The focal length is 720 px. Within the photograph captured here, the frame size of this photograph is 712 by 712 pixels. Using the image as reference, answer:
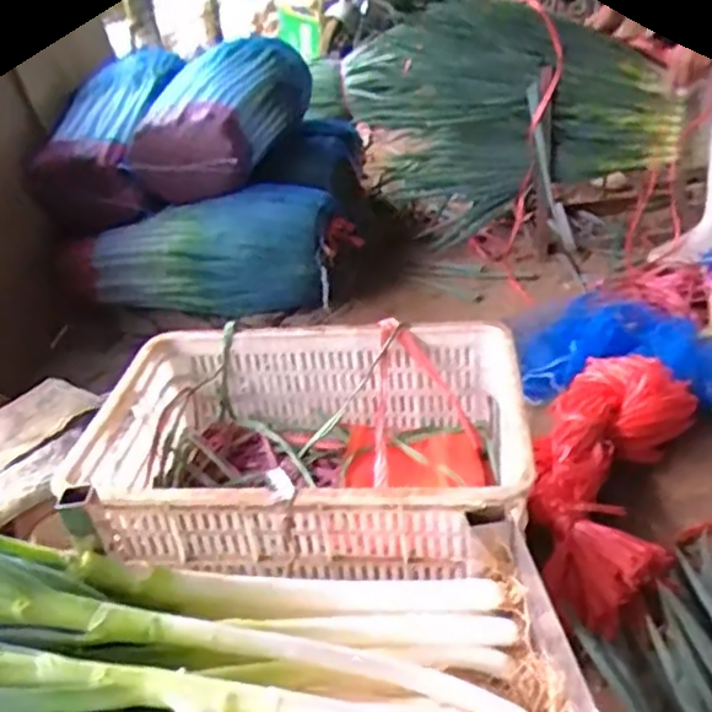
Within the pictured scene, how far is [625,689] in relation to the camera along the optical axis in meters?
0.818

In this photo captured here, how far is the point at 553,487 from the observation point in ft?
3.373

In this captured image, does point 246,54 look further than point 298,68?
No

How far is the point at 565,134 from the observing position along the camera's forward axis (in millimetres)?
1623

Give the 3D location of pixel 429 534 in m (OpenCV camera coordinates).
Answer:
(0.077, 0.188, 0.764)

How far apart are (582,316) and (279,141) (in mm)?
798

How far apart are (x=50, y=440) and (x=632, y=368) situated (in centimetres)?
96.0

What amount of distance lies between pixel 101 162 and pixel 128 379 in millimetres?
723

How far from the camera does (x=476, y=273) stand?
172.6 centimetres

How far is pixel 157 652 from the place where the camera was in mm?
558

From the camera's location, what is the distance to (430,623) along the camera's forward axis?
62.7cm

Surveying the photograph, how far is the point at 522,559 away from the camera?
2.032 ft

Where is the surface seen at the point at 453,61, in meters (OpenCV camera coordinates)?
(0.206, -0.619, 1.525)

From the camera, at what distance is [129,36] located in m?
2.033

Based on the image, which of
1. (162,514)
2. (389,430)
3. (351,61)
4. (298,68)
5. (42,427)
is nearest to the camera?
(162,514)

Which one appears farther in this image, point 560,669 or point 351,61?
point 351,61

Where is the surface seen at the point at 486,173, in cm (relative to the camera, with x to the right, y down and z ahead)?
(31.1, -43.4, 172.4)

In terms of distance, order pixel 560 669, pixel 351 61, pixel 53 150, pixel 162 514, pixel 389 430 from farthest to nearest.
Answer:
pixel 351 61 > pixel 53 150 > pixel 389 430 > pixel 162 514 > pixel 560 669

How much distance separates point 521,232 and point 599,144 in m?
0.272

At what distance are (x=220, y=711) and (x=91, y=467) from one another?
42.7 centimetres

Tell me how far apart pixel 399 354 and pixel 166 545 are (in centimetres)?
39.0

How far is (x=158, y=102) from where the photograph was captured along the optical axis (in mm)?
1531

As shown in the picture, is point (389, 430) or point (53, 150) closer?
point (389, 430)
